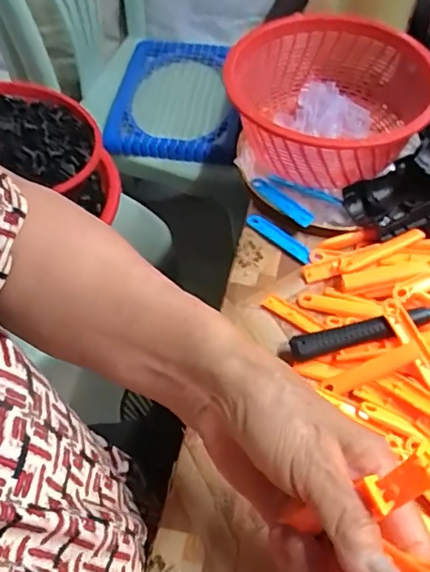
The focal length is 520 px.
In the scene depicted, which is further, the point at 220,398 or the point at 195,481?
the point at 195,481

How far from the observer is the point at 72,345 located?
31.5cm

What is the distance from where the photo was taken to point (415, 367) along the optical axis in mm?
360

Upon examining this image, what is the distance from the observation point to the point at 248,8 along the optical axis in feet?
3.583

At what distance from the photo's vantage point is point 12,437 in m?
0.223

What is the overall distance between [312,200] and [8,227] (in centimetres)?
26.1

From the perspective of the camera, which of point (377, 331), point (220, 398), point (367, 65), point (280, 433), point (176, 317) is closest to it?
point (280, 433)

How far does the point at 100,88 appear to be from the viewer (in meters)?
1.326

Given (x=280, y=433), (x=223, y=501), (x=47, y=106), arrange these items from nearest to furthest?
(x=280, y=433) → (x=223, y=501) → (x=47, y=106)

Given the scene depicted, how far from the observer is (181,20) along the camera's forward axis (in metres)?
1.151

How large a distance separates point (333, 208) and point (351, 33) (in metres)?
0.179

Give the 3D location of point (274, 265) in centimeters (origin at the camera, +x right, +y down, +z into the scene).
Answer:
(5.1, -1.6, 45.0)

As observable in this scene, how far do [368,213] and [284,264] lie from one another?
0.288 ft

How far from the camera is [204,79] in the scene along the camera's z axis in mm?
1141

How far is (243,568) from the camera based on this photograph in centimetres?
30.4

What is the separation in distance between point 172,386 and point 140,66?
3.280 feet

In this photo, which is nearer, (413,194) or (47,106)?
(413,194)

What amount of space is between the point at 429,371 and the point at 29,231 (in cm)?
28.2

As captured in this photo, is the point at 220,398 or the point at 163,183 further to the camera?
the point at 163,183

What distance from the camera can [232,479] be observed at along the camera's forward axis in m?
0.267

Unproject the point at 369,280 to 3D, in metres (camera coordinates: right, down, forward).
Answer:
(0.125, -0.004, 0.417)

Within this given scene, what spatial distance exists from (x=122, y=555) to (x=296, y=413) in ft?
0.451

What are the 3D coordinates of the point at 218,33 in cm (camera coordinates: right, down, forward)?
(1.0, -52.3, 116.1)
